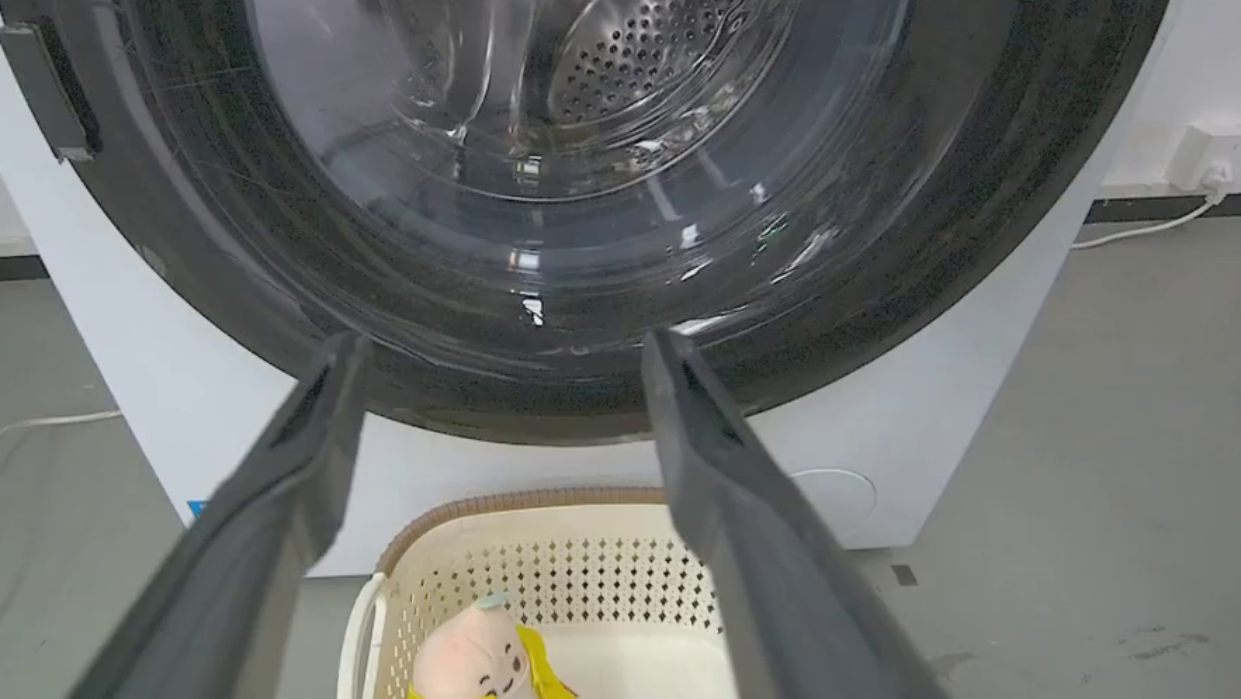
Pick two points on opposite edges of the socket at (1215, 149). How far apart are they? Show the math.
True size ≈ 10.4 cm
Endpoints: (1195, 191), (1230, 121)
Apparent size = √((1230 - 1195)² + (191 - 121)²) = 78 px
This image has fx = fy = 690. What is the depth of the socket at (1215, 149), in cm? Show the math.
Distance from the camera = focal length · true size / apparent size = 690 · 10.4 / 78 = 92.0 cm
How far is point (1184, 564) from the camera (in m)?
0.585
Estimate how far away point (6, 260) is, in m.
1.035
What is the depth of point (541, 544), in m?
0.518
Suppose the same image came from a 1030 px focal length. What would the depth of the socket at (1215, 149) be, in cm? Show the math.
Distance from the camera = focal length · true size / apparent size = 1030 · 10.4 / 78 = 137.3 cm
